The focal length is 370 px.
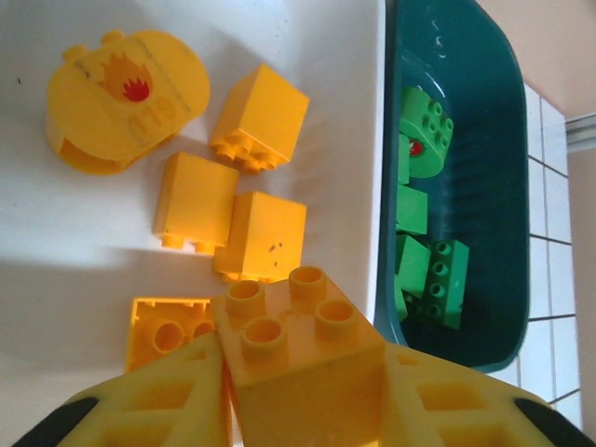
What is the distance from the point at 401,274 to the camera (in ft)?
0.832

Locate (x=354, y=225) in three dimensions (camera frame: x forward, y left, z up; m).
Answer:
(0.174, -0.027, 0.000)

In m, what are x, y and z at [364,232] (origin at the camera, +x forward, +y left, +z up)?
(0.169, -0.031, -0.003)

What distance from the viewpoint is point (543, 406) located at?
62mm

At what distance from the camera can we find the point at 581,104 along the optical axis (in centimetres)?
52.2

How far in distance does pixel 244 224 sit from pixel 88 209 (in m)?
0.065

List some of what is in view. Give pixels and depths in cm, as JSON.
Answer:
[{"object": "white tray", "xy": [56, 270], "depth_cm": 14.4}, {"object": "green bricks", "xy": [424, 135], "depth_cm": 24.4}, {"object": "yellow brick", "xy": [300, 349], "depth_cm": 7.6}, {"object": "dark teal tray", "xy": [494, 233], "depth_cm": 28.7}]

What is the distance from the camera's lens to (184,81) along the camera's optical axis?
0.490 feet

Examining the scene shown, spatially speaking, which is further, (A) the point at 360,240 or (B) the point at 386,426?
(A) the point at 360,240

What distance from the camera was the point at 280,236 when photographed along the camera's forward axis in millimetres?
173

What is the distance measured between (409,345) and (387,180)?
0.142 metres

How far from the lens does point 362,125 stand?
0.179 metres

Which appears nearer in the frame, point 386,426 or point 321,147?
point 386,426

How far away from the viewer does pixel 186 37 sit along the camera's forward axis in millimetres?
186

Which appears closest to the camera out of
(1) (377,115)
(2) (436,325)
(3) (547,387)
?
(1) (377,115)

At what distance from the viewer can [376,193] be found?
16.9cm

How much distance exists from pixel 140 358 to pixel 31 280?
5.1cm

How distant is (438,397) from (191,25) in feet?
0.646
